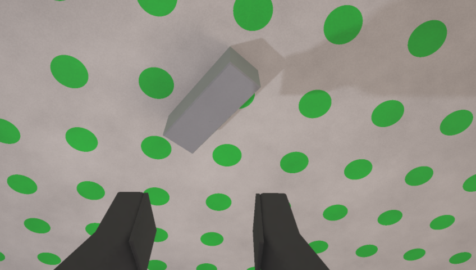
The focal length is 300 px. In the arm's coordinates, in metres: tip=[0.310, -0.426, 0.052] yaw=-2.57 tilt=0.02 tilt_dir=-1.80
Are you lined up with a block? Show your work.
Block: at (212, 100)
Going straight down, the gripper lands at: (211, 118)
Offset right in the image ≈ 0.000 m
Offset up in the image ≈ 0.012 m
Image right, in the arm's axes = (cos(yaw), sin(yaw)) = (cos(-2.57), sin(-2.57)) = (-0.841, -0.541)
Image up, in the arm's axes = (-sin(yaw), cos(yaw)) = (0.541, -0.841)
Move = offset right · image right + offset up · image up = 0.000 · (-0.841, -0.541) + 0.012 · (0.541, -0.841) = (0.006, -0.010) m
Target = tip + move = (0.310, -0.426) + (0.006, -0.010) = (0.316, -0.436) m
Distance to move = √(0.006² + (-0.010)²) = 0.012 m
Lined up (within 0.02 m)? 0.012 < 0.02, so yes
